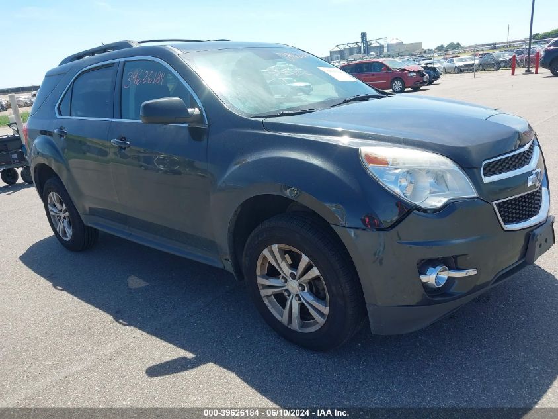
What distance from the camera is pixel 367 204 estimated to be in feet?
8.09

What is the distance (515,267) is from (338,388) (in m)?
1.15

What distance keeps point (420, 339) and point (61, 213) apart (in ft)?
12.6

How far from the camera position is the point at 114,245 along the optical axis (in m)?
5.36

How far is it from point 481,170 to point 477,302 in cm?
118

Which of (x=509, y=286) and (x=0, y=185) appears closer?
(x=509, y=286)

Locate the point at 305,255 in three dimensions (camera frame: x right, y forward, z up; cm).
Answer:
(15, 279, -26)

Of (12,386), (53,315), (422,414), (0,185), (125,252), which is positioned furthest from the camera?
(0,185)

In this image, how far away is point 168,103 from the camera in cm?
318

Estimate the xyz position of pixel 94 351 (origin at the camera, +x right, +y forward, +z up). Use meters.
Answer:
(-1.22, 3.28, -0.94)

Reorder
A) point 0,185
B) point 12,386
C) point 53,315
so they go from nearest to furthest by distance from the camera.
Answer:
point 12,386 → point 53,315 → point 0,185

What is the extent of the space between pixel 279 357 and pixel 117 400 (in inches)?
37.1

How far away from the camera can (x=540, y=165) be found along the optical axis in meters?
3.02

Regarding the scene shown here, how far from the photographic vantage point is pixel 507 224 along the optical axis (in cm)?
261

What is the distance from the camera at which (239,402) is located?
2633mm

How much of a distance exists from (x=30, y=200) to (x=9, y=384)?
5723 mm

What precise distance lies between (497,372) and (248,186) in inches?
66.7

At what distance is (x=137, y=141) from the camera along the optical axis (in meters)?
3.73

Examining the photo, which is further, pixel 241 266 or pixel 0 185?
pixel 0 185

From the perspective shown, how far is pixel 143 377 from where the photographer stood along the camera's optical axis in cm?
294

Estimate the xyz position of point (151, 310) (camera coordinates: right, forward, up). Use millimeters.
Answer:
(-970, 3780, -761)

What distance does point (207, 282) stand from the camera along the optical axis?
416 centimetres

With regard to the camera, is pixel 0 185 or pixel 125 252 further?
pixel 0 185
